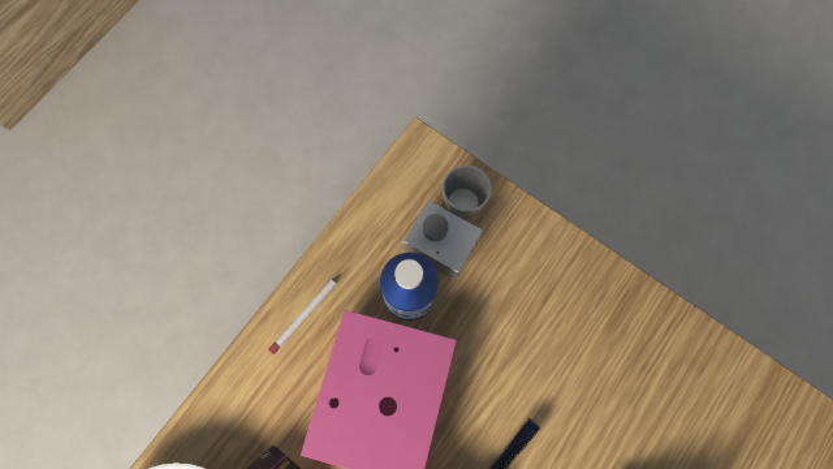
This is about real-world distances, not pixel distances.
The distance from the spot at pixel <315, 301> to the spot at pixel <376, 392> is 15cm.
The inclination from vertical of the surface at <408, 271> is 90 degrees.
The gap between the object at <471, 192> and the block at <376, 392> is 15cm.
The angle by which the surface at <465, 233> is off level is 0 degrees.
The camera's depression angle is 75 degrees.
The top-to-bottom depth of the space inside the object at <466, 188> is 6cm.
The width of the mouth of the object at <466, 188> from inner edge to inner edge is 6cm.
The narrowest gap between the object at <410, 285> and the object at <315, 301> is 6cm.
